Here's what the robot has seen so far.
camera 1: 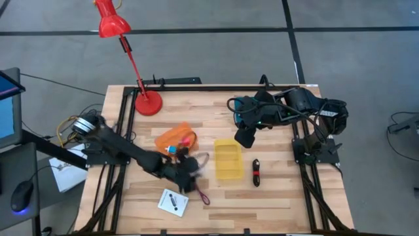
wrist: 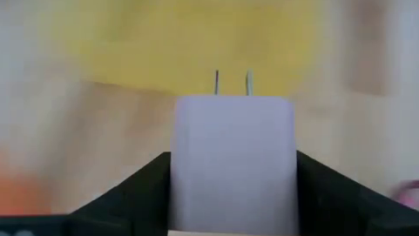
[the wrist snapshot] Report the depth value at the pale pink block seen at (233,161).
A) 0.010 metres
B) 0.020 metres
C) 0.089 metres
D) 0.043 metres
C) 0.089 metres

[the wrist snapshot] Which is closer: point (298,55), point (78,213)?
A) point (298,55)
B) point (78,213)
B) point (78,213)

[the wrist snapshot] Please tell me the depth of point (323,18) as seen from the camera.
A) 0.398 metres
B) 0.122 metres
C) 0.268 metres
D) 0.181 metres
C) 0.268 metres

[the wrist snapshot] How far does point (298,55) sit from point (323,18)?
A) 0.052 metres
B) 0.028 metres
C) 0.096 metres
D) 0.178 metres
A) 0.052 metres

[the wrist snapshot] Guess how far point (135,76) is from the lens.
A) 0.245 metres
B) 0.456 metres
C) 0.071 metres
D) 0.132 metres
A) 0.245 metres

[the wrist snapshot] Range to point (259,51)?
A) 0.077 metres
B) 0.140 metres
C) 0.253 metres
C) 0.253 metres

